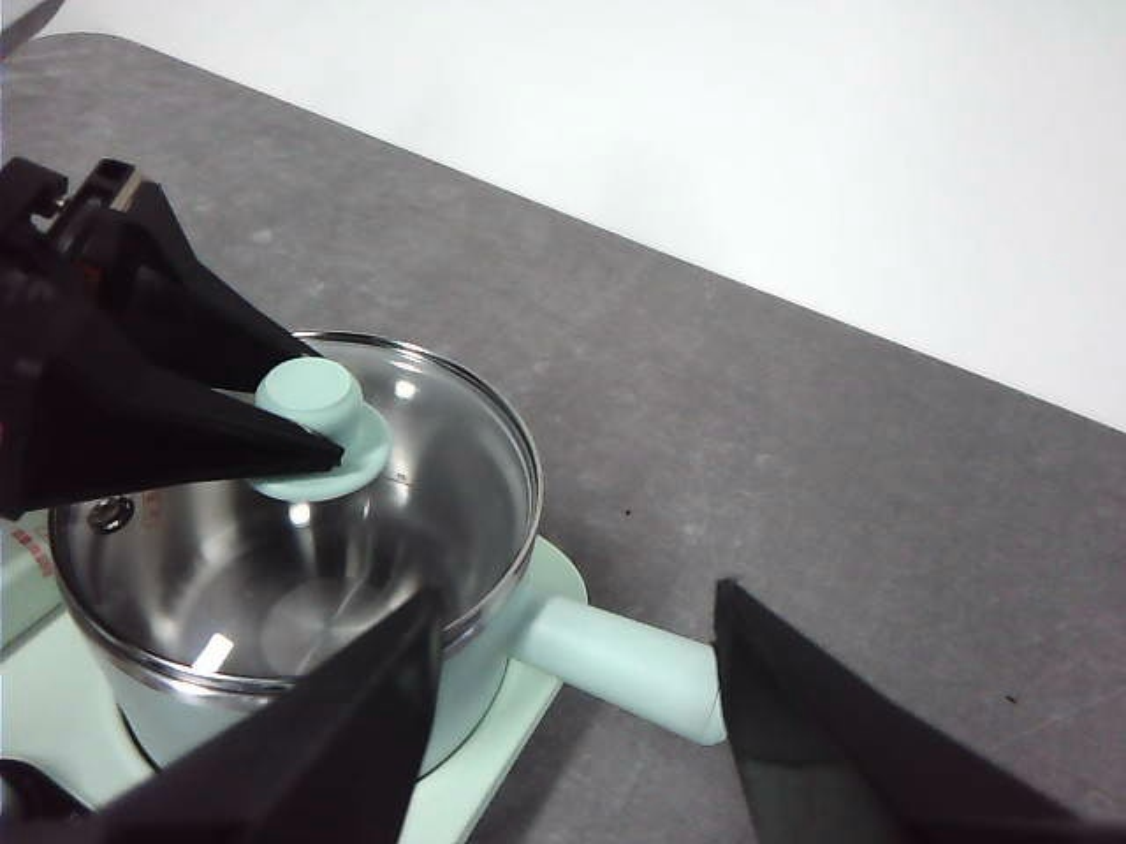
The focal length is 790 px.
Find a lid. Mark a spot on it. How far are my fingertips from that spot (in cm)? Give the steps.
Where the fingertips would meet: pixel (583, 609), depth ≈ 12.3 cm
Lid: pixel (220, 579), depth ≈ 28.6 cm
Ahead = object depth − fingertip depth = 28.6 − 12.3 = 16.3 cm
Right of the fingertips ≈ -12.9 cm
Down from the fingertips ≈ 2.8 cm
Straight-line distance = √(ahead² + right² + down²) = √(16.3² + (-12.9)² + 2.8²) = 21.0 cm
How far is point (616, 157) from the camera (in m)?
0.699
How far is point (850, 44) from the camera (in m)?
0.562
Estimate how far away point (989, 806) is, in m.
0.067
